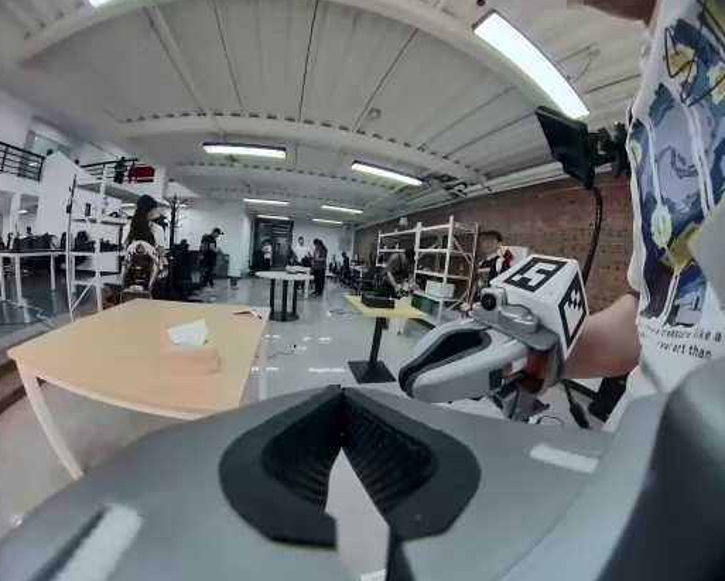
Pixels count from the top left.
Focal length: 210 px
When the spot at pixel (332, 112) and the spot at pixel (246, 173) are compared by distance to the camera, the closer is the spot at pixel (332, 112).
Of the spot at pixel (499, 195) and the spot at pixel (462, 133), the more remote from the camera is the spot at pixel (499, 195).
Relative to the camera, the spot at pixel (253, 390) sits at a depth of 1.46m.
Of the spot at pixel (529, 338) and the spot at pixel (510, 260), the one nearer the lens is the spot at pixel (529, 338).
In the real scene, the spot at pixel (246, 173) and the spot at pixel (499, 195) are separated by 4.75m, point to point.
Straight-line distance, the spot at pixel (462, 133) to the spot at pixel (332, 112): 1.63m.
